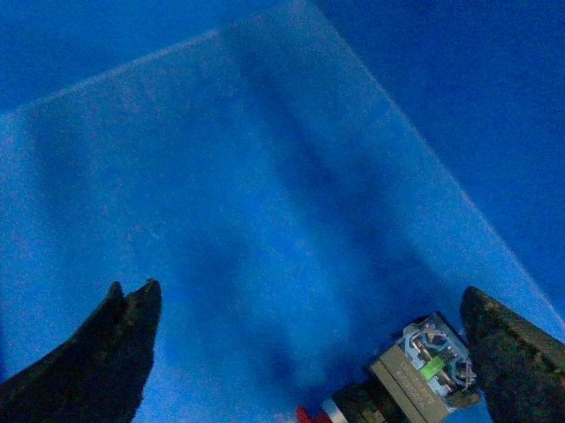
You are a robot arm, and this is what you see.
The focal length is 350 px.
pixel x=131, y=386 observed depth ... 8.4 cm
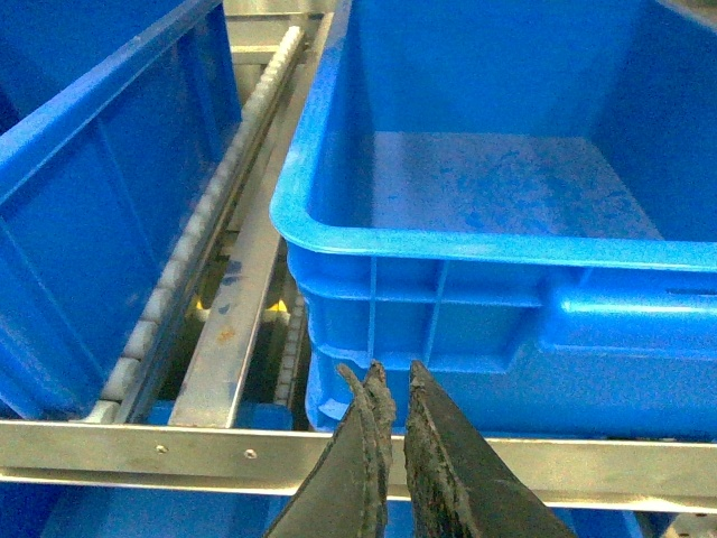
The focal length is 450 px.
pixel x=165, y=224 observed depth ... 41.2 cm
